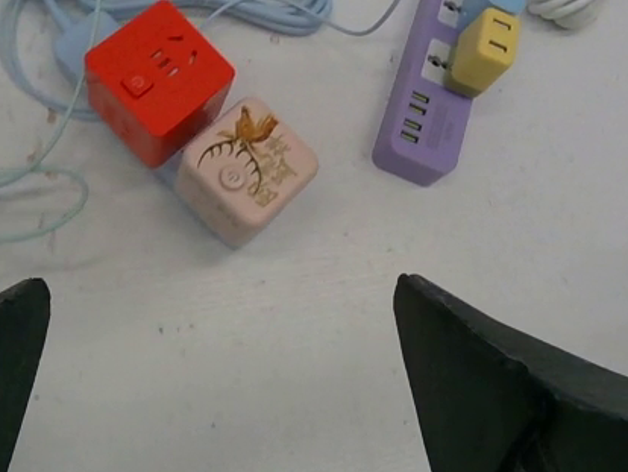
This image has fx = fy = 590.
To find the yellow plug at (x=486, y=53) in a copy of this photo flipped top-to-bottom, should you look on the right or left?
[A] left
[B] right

B

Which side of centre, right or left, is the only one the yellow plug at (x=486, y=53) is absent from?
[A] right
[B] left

B

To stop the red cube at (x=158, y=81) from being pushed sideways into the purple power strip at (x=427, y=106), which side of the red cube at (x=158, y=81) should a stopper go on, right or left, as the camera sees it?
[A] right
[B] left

A

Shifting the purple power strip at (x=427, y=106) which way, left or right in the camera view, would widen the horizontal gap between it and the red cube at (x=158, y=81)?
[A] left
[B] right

B

